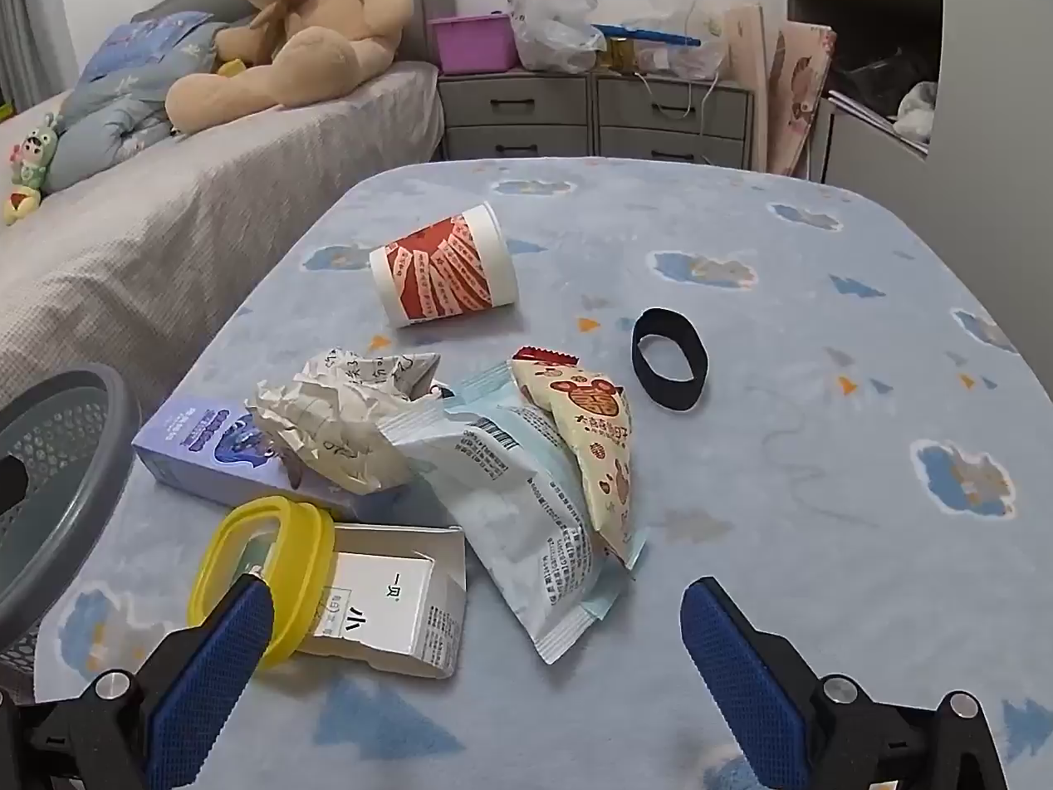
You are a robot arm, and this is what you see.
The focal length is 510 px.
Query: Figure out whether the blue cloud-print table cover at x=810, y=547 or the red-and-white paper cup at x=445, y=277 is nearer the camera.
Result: blue cloud-print table cover
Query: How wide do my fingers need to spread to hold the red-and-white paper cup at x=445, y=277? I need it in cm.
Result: 8.0
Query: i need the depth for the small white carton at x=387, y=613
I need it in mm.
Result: 166
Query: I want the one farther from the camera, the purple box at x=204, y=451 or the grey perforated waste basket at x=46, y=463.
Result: grey perforated waste basket
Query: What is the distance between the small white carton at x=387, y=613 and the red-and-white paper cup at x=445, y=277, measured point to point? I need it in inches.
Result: 7.8
